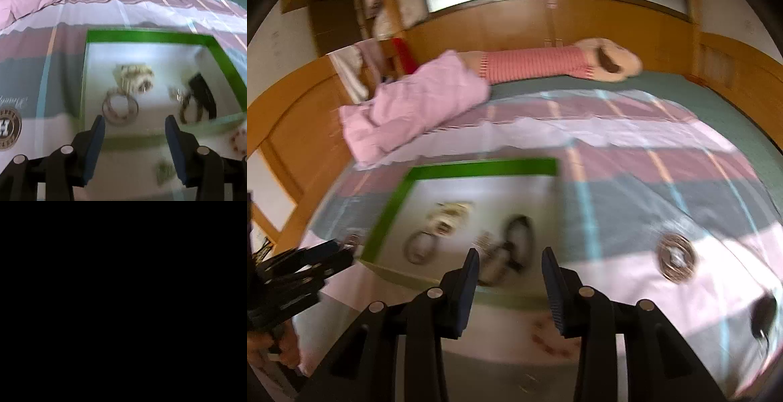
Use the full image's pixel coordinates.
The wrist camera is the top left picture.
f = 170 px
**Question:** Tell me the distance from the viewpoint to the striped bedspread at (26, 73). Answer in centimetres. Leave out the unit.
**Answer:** 30.8

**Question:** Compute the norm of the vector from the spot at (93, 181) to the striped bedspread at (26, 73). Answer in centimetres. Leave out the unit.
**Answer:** 25.2

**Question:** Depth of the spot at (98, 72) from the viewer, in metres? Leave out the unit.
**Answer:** 0.324

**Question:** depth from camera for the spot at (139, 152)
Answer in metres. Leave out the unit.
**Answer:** 0.245

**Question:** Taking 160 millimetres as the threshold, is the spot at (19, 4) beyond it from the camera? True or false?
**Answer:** True

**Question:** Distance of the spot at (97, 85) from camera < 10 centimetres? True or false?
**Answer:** False

